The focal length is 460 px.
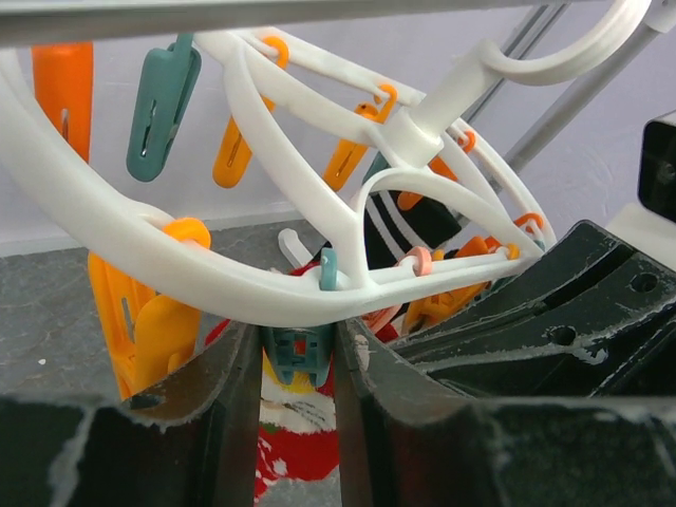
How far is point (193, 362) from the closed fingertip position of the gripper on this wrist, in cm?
5.9

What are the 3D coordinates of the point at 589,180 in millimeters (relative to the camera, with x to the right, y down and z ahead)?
(354, -104, 670)

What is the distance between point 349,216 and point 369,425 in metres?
0.070

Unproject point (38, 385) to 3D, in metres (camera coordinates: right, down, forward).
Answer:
(-0.329, 0.145, 0.474)

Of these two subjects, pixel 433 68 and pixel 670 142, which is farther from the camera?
pixel 433 68

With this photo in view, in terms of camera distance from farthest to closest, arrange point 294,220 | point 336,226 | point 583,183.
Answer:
point 294,220 > point 583,183 > point 336,226

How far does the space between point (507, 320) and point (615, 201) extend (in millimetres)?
571

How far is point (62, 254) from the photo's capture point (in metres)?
0.569

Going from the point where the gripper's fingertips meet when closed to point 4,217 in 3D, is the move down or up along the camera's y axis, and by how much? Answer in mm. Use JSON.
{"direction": "up", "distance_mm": 63}

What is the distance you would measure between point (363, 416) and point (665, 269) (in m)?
0.147

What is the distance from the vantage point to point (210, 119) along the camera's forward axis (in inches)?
22.04

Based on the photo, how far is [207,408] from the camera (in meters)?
0.066

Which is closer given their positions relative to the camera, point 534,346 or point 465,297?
point 534,346

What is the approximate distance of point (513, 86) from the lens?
0.733m

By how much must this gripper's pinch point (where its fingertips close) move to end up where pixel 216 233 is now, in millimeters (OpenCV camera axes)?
(-178, -49, 550)

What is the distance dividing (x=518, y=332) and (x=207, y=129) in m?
0.497

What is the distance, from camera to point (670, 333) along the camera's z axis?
165 mm

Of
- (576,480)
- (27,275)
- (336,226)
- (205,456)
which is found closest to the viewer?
(576,480)

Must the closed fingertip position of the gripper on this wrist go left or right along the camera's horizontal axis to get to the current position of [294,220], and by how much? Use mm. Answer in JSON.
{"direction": "left", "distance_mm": 64}

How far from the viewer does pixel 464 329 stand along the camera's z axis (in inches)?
7.05

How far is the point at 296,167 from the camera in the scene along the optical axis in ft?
0.419

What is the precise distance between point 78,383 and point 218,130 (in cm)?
34.7

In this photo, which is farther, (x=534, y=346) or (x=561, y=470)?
(x=534, y=346)

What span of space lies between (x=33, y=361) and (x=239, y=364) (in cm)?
51.7

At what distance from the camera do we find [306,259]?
28.50 inches

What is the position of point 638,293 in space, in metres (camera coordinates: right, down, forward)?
(0.104, 0.014, 0.166)

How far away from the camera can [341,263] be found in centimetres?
12.3
